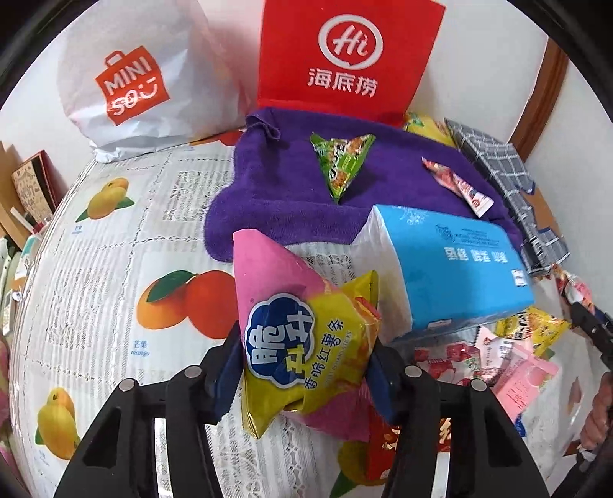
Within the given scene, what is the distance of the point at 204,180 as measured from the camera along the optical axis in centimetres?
22.2

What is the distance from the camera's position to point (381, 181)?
0.255m

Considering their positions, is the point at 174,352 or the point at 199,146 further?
the point at 199,146

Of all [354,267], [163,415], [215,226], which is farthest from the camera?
[354,267]

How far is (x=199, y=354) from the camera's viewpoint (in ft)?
0.439

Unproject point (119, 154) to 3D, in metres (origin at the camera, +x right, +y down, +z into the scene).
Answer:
(-0.254, -0.156, 0.228)

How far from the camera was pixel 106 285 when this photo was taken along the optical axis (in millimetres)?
145

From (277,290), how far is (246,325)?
0.019 m

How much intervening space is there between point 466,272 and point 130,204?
0.301 metres

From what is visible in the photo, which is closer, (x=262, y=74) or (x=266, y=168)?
(x=266, y=168)

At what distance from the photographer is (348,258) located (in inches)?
7.45

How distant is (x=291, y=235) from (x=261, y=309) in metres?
0.098

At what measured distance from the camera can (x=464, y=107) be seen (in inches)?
13.87

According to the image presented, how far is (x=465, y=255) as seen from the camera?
130 mm

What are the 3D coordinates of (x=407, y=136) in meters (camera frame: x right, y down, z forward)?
(0.165, -0.202, 0.300)

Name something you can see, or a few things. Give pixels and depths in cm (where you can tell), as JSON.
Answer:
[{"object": "fruit-printed bench cover", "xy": [134, 249], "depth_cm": 16.7}, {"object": "purple towel", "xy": [276, 184]}, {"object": "pink-and-yellow snack packet", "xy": [303, 344], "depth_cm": 8.8}]

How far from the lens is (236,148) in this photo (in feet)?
0.633

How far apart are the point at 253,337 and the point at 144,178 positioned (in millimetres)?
245
